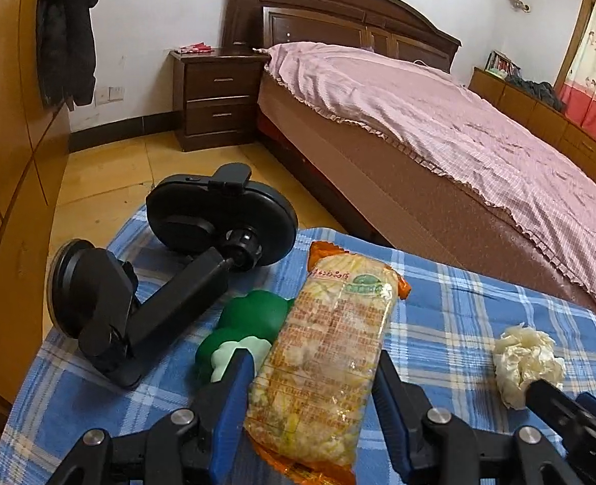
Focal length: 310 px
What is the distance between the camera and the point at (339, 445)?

Close to 3.3 inches.

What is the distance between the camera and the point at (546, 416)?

Close to 4.2 inches.

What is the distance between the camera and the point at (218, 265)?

Close to 6.7 inches.

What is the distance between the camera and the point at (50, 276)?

Close to 5.2 inches.

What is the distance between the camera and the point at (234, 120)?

Close to 60.9 inches.

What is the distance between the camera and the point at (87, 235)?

Close to 39.2 inches.

